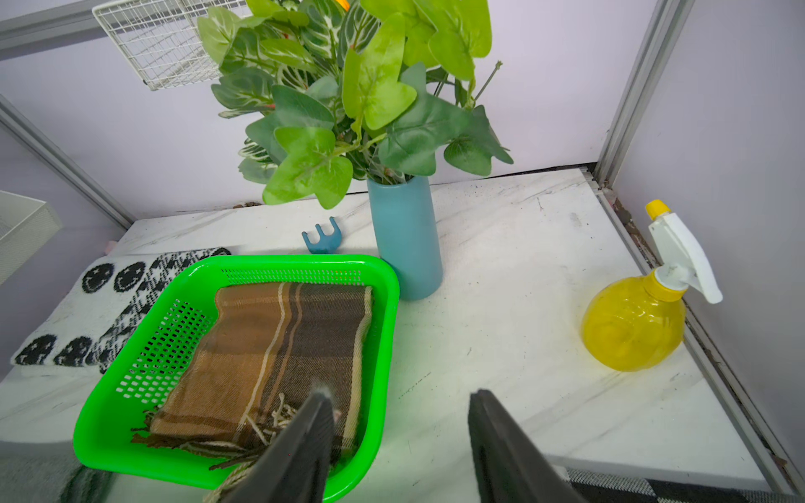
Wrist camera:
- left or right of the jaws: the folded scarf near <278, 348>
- left
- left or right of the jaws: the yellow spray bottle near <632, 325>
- right
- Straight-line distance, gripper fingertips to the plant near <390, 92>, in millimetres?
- 173 mm
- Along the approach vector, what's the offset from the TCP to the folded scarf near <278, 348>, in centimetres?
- 23.5 cm
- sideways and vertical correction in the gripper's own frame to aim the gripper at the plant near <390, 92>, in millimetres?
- left 7 mm, up 90 mm
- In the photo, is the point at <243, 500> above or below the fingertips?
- below
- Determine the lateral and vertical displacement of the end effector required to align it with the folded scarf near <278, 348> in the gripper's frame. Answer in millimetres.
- left 173 mm, down 212 mm
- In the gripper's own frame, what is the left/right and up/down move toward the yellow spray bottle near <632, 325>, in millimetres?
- right 257 mm, down 124 mm
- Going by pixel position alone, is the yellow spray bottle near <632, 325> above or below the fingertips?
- above
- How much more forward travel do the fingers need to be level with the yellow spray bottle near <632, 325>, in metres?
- 0.182 m
